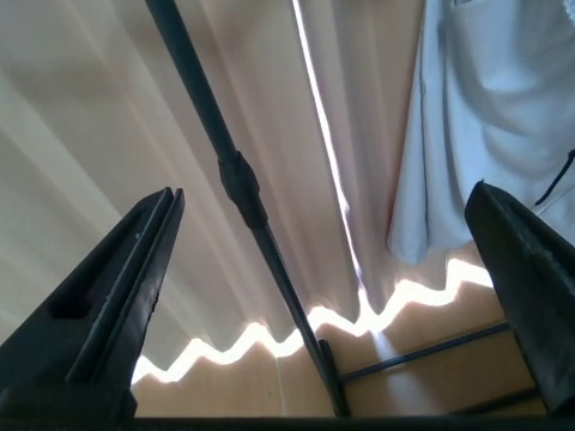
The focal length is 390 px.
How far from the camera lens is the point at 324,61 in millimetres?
622

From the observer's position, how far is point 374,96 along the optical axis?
0.692 m

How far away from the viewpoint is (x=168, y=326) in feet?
3.777

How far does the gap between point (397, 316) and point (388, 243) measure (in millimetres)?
377

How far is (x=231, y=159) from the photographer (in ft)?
1.278

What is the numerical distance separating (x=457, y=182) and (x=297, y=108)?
30.0 cm

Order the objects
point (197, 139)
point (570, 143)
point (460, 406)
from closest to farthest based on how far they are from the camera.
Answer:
point (570, 143) → point (197, 139) → point (460, 406)

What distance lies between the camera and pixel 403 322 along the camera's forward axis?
1.166 meters

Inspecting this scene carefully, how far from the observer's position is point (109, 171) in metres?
0.718

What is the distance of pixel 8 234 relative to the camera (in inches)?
30.15

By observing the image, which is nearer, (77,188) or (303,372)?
(77,188)

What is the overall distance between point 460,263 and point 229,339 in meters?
0.774

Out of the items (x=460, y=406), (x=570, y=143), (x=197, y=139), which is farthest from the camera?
(x=460, y=406)

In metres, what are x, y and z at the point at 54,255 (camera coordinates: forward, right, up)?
(0.836, -0.503, -0.087)

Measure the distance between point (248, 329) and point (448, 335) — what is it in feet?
2.032

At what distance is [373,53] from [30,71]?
52.5cm

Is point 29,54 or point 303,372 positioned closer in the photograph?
point 29,54

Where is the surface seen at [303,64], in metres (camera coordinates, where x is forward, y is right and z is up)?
(0.625, 0.024, 0.244)

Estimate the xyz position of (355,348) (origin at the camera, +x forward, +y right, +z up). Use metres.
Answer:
(1.154, 0.199, -0.400)

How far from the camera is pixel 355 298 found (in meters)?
1.151

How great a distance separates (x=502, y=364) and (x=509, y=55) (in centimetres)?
88.7

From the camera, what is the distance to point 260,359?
3.999ft

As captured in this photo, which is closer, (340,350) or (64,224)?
(64,224)
